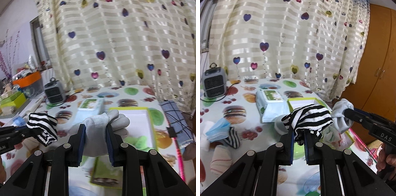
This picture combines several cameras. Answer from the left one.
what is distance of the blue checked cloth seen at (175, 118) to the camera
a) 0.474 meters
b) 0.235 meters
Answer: a) 0.474 meters
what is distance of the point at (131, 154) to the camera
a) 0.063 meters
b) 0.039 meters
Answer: a) 0.063 meters
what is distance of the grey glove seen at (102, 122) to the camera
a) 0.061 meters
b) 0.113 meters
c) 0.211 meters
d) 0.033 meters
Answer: b) 0.113 meters
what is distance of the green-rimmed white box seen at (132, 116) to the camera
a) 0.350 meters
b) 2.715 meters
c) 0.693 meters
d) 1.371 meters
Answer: a) 0.350 meters
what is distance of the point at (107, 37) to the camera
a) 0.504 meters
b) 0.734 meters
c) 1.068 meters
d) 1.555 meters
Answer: a) 0.504 meters
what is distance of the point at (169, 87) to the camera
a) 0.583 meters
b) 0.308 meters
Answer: a) 0.583 meters
